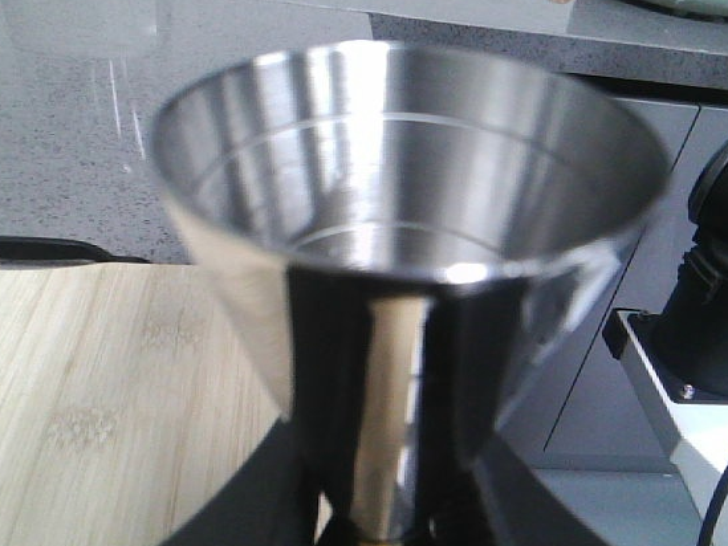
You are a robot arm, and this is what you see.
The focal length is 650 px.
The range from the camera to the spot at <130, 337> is 24.2 centimetres.
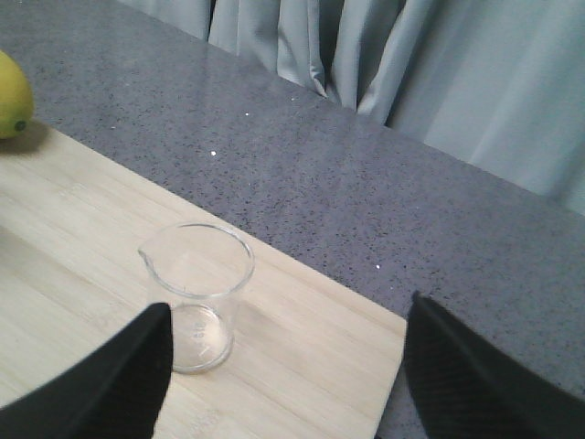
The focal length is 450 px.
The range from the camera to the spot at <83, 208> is 30.2 centimetres.
